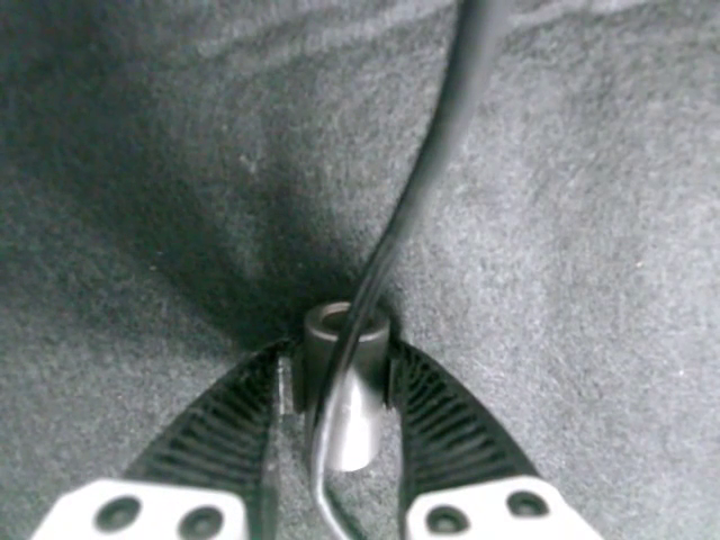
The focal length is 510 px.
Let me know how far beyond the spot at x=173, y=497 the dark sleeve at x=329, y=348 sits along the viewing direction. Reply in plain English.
Looks like 34 mm.

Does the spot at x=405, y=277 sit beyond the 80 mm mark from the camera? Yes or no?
yes

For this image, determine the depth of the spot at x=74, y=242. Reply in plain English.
I'd estimate 105 mm.

